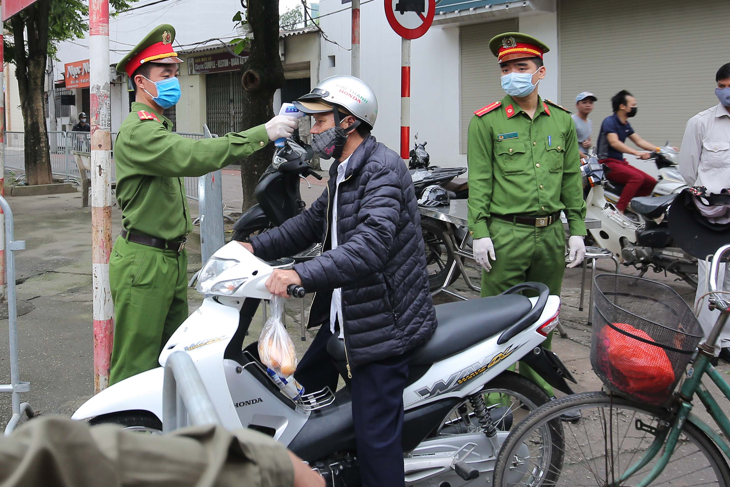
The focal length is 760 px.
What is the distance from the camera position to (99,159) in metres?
4.15

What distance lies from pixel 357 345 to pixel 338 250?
0.37m

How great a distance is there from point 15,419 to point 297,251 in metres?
1.75

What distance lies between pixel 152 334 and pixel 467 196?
2436mm

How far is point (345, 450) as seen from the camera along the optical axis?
3.18 m

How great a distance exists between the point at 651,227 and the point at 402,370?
4.55m

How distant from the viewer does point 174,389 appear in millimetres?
2056

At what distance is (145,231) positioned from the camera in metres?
3.69

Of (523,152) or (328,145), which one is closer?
(328,145)

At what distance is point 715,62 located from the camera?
1234 centimetres

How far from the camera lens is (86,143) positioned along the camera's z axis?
19.1 metres

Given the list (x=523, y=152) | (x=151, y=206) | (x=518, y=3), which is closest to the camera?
(x=151, y=206)

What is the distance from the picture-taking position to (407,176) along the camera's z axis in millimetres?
3065

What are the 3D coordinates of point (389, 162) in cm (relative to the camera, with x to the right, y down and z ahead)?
(9, -32, 302)

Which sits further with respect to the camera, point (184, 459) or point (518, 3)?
point (518, 3)

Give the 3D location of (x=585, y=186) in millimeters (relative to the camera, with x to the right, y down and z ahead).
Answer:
(1967, -551, 7468)

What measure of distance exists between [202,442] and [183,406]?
854 mm

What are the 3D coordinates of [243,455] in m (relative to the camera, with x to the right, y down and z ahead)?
(-0.18, 0.31, 1.15)

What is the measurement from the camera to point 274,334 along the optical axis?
114 inches

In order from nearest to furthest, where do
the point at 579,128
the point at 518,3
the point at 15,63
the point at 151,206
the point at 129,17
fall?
the point at 151,206
the point at 579,128
the point at 518,3
the point at 15,63
the point at 129,17

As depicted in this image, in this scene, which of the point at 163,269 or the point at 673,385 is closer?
the point at 673,385

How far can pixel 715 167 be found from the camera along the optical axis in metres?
5.81

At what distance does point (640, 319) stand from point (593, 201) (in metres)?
4.68
